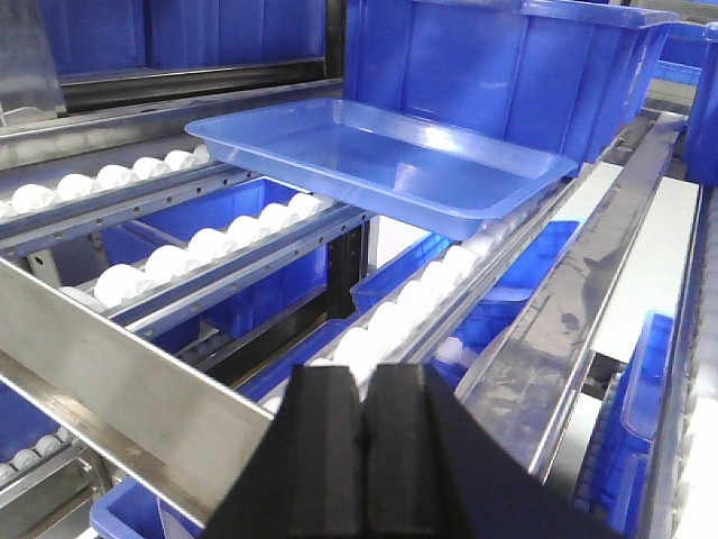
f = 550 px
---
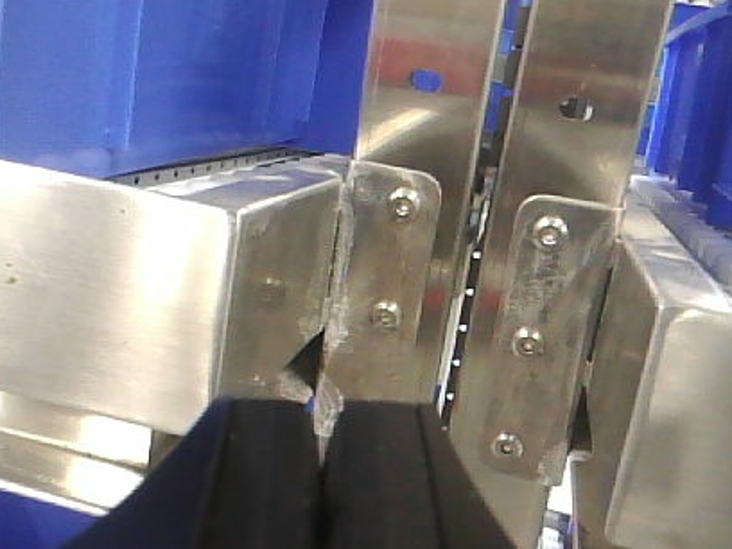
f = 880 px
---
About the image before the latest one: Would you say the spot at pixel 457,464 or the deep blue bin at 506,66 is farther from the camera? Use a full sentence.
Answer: Given the spot at pixel 457,464 and the deep blue bin at 506,66, the farther one from the lens is the deep blue bin at 506,66.
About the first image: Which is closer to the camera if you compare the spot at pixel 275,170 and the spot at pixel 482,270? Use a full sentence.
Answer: Looking at the spot at pixel 275,170 and the spot at pixel 482,270, what sits nearer the lens is the spot at pixel 482,270.
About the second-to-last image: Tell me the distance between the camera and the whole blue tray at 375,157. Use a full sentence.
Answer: The whole blue tray at 375,157 lies at roughly 61.1 centimetres from the camera.
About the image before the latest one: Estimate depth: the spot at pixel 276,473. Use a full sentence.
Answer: The camera sees the spot at pixel 276,473 at a depth of 7.8 centimetres.
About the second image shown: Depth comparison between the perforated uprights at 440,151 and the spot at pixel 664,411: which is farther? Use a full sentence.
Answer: Measured from the camera, the farther of the perforated uprights at 440,151 and the spot at pixel 664,411 is the perforated uprights at 440,151.
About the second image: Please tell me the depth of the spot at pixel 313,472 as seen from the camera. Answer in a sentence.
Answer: The distance from the camera to the spot at pixel 313,472 comes out to 9.5 centimetres.
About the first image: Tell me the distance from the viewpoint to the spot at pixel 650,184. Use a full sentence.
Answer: Relative to the camera, the spot at pixel 650,184 sits at a depth of 53.6 centimetres.
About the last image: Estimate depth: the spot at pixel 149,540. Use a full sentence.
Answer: The spot at pixel 149,540 has a depth from the camera of 7.5 centimetres.
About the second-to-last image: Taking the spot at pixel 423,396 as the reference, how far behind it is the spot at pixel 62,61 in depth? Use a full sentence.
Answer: The spot at pixel 62,61 sits deeper in the scene than the spot at pixel 423,396, by 62.8 centimetres.
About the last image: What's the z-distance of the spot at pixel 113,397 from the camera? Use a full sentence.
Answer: From the look of it, the spot at pixel 113,397 is 23.6 centimetres from the camera.
